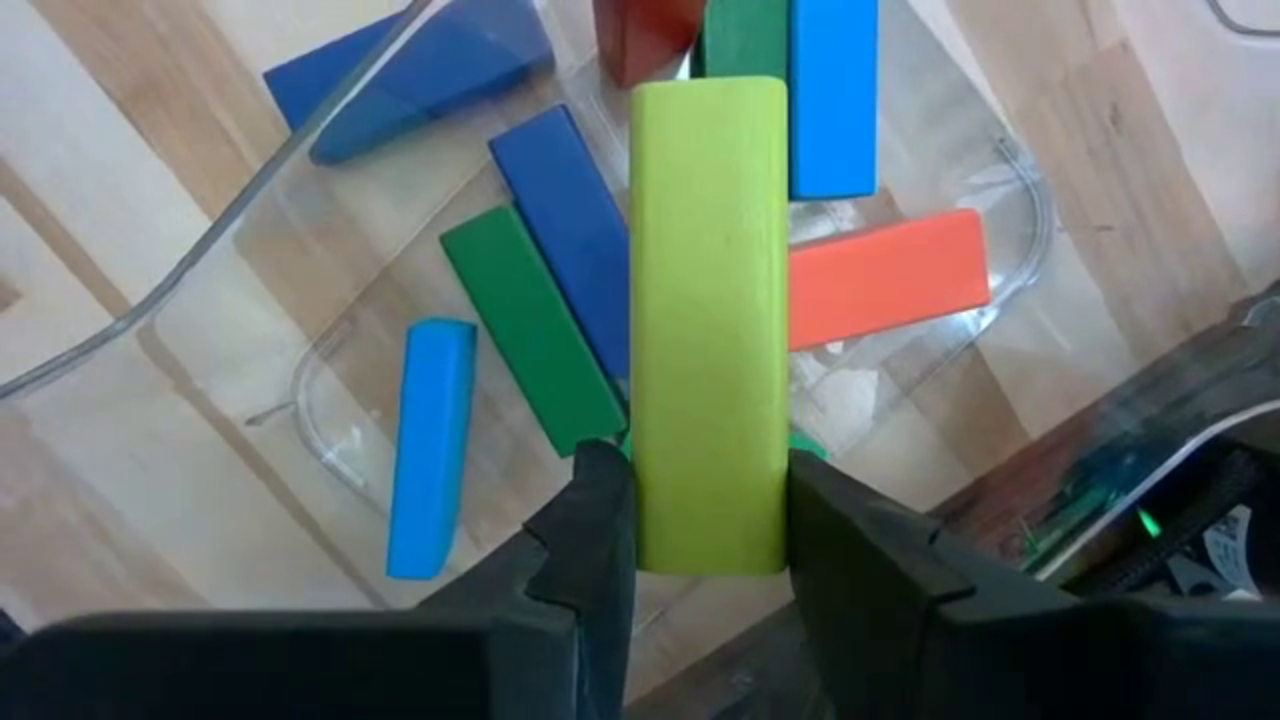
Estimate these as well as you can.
If this photo were printed on thin paper and viewed through the back against a light, would the lime-green bar block at pixel x=709, y=123 appear to the right or left of the green bar at pixel x=501, y=267? Left
If the orange bar at pixel x=883, y=279 were mistakenly moved to exactly where the green bar at pixel x=501, y=267 is, would it shift to the left or right? Left
Would the lime-green bar block at pixel x=709, y=123 need a longer hook than the red block at pixel x=637, y=57 to pull it in to the camera? No
Suppose a cable pulls the green bar at pixel x=501, y=267 and the lime-green bar block at pixel x=709, y=123 toward the lens at the same speed. Does the lime-green bar block at pixel x=709, y=123 arrive first? Yes
Turn the image a quarter turn anticlockwise: which of the green bar at pixel x=501, y=267 or the red block at pixel x=637, y=57 is then nearer the right-hand edge? The green bar
